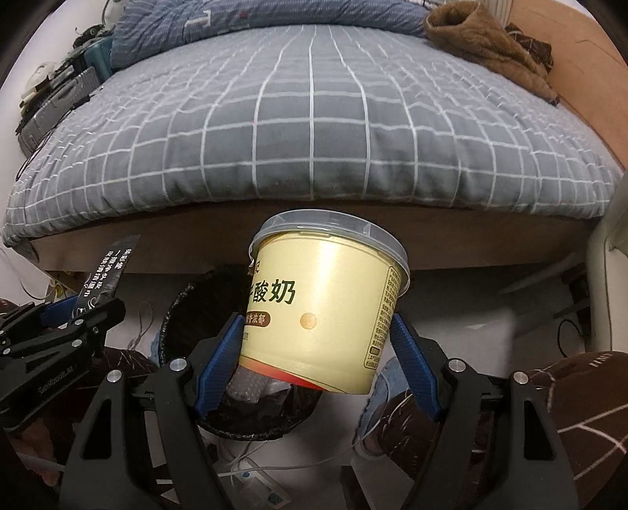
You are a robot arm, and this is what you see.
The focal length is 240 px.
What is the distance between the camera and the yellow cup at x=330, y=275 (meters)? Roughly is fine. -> The yellow cup at x=330, y=275 sits about 0.09m away.
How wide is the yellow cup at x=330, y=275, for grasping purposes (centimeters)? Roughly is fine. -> Best guess: 6cm.
